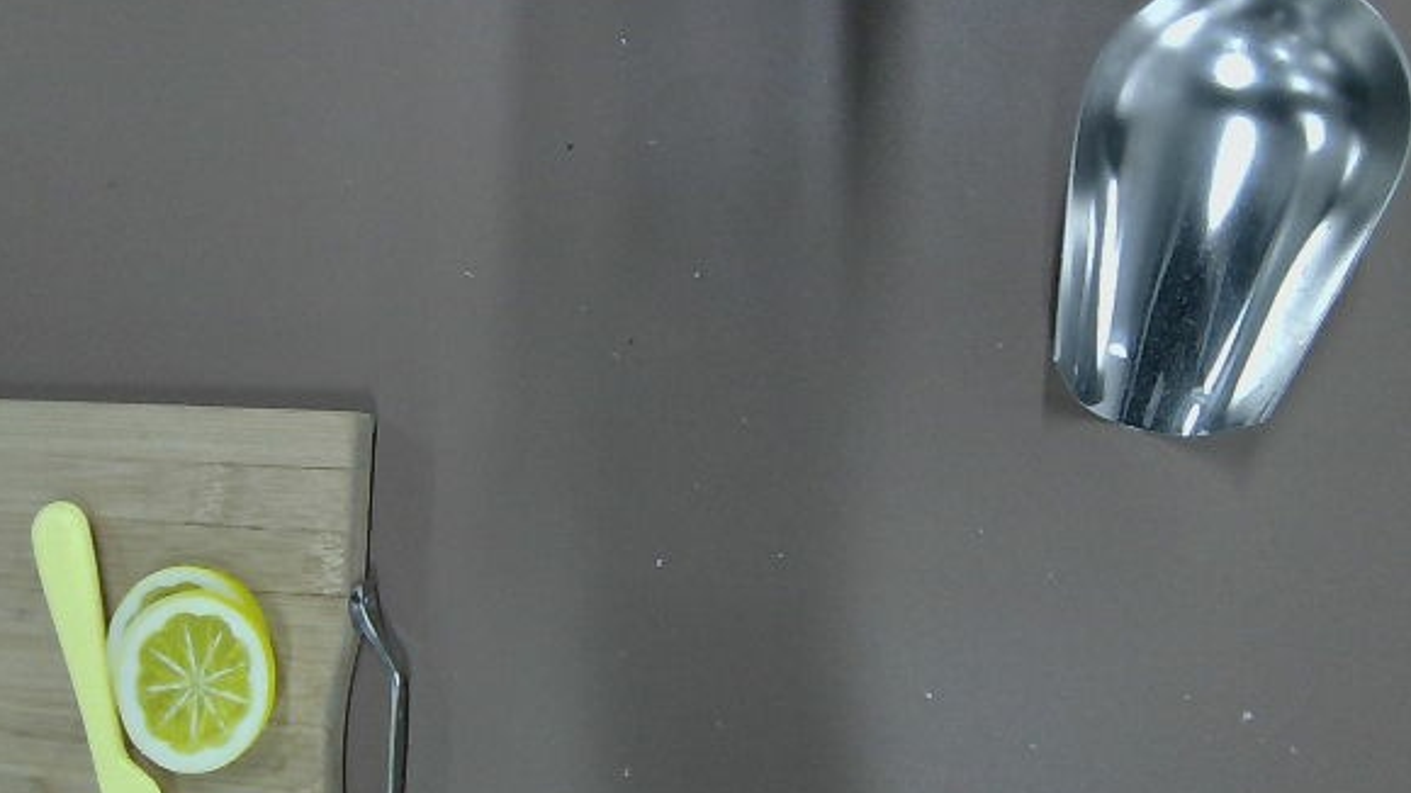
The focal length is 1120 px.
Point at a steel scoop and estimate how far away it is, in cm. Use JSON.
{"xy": [1246, 110], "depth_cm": 34.8}
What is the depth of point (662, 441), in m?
0.400
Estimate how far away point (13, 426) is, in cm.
41.6
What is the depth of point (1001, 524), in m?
0.383
